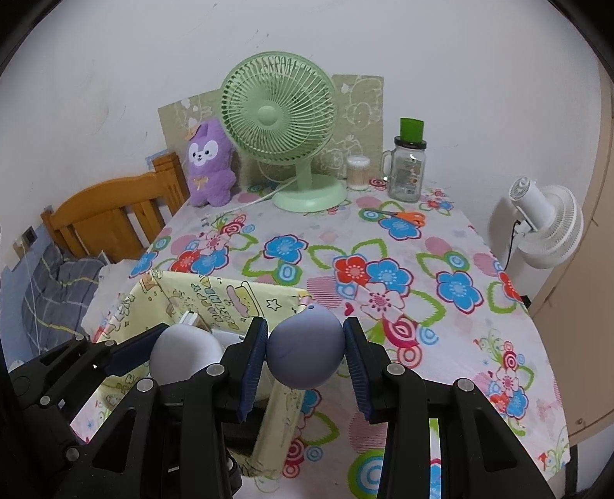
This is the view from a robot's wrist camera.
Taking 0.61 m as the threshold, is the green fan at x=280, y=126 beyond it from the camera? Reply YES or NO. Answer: NO
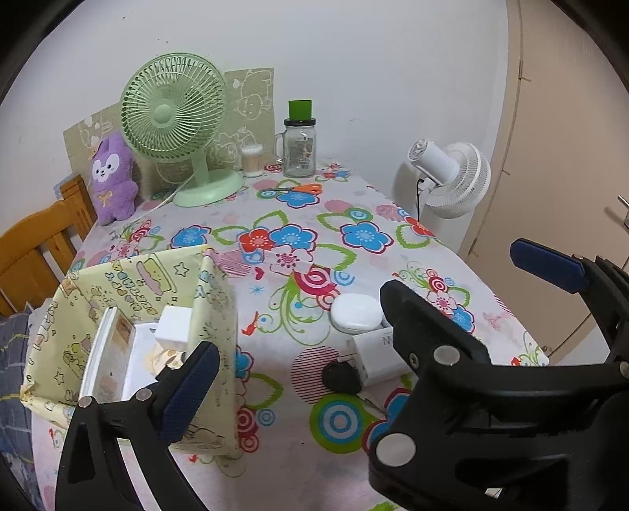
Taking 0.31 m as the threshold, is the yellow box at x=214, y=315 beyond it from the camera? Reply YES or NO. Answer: NO
